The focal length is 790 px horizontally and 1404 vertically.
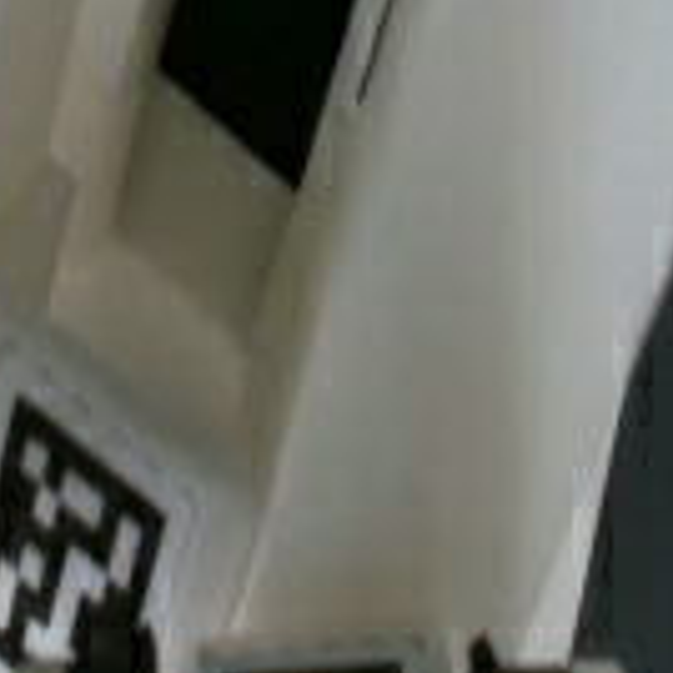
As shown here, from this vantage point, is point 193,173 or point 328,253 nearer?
point 328,253

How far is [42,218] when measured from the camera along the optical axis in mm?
101

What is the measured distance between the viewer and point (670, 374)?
0.625 feet

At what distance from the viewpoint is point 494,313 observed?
0.08m

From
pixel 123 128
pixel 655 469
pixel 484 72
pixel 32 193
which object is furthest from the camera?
pixel 655 469

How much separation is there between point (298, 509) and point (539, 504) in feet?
0.08

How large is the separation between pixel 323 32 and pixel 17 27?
0.328ft

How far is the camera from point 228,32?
175 millimetres

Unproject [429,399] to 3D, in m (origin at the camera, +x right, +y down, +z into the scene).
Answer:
(0.010, 0.004, 0.086)

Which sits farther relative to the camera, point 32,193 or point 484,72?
point 32,193

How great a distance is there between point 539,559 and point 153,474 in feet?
0.14

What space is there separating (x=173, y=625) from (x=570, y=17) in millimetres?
55

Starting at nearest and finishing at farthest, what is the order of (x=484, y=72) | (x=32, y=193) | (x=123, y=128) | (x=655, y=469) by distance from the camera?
(x=484, y=72)
(x=32, y=193)
(x=123, y=128)
(x=655, y=469)

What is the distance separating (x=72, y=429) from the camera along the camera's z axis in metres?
0.09

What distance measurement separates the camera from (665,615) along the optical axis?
199 mm

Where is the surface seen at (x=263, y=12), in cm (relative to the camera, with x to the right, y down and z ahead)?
(-1.6, -4.1, 17.5)

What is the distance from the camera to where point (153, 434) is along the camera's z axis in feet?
0.28

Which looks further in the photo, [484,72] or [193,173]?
[193,173]

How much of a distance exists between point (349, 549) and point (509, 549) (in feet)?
0.06

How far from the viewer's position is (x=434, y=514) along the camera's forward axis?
87 mm

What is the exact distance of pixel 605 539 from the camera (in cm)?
19.6

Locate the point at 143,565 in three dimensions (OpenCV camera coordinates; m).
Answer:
(-0.022, 0.014, 0.088)
